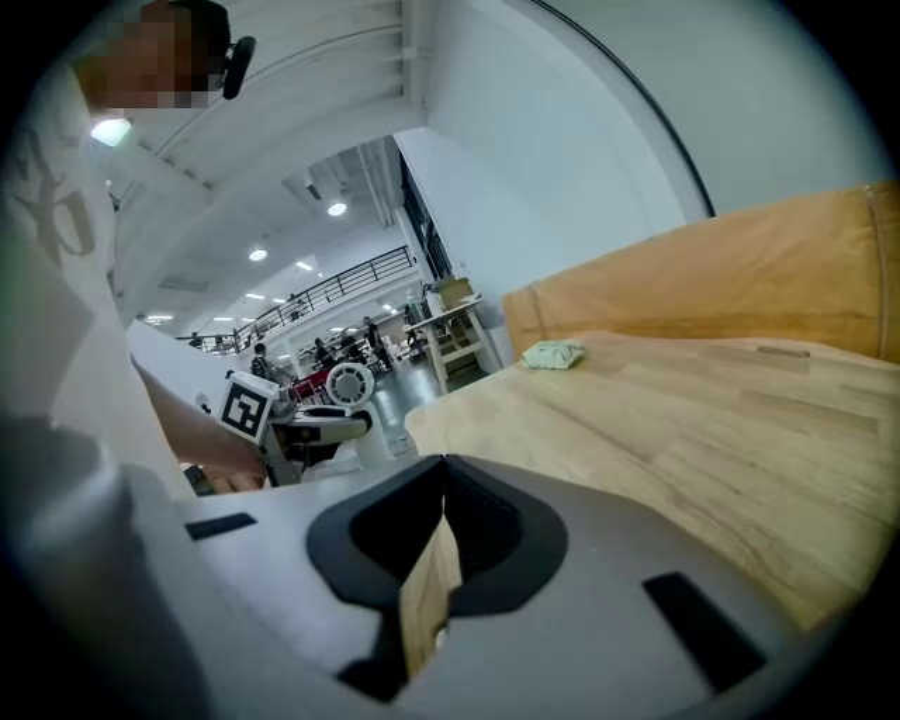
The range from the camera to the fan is 25.9 cm.
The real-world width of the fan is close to 6.3 cm.
